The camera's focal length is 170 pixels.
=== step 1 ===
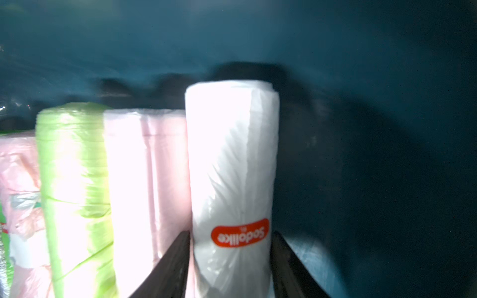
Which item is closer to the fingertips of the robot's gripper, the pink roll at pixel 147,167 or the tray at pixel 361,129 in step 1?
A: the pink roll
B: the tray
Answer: A
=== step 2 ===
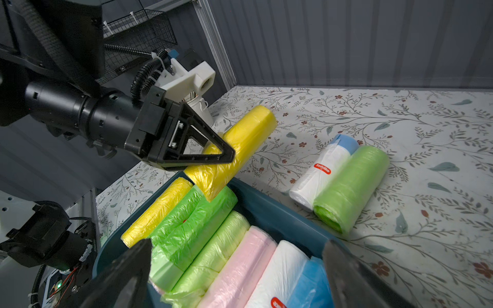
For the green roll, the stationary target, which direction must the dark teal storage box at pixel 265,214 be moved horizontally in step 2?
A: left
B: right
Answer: B
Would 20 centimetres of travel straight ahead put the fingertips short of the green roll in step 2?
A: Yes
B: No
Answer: B
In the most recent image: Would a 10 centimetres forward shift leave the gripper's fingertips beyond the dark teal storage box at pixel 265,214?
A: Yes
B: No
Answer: B
